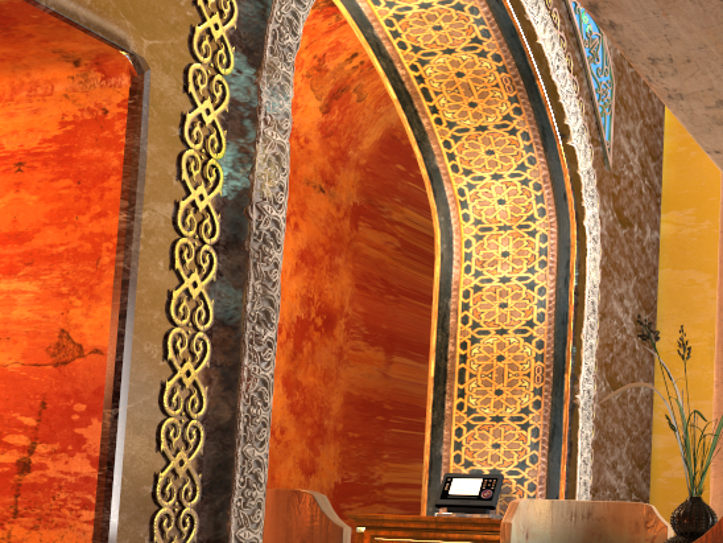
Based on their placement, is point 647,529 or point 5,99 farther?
point 5,99

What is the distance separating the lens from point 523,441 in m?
7.98

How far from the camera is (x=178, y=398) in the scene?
4444mm

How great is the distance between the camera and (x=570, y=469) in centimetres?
784

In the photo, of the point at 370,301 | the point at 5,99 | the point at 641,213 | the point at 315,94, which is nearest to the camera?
the point at 5,99

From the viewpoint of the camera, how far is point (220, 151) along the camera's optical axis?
15.5ft

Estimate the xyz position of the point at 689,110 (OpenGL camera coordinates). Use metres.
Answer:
(1.07, 0.54, -3.68)

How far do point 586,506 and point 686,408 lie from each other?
5826 mm

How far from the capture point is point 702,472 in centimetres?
286

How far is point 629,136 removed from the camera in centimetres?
923

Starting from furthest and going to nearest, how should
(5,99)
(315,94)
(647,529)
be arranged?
(315,94), (5,99), (647,529)

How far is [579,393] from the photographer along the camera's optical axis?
790 centimetres

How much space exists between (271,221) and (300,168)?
19.8ft

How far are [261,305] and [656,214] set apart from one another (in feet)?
19.4

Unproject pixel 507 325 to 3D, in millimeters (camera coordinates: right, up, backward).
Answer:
(1069, -392, -8242)

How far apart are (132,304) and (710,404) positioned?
6.40m

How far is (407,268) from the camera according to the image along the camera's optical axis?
12.5 metres

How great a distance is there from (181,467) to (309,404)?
6.37 m

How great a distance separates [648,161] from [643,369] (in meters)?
1.80

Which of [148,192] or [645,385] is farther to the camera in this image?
[148,192]

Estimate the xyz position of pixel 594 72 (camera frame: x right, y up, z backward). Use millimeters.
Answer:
(1723, 1499, -8527)

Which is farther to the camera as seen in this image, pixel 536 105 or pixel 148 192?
pixel 536 105

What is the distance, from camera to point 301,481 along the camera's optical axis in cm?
1058
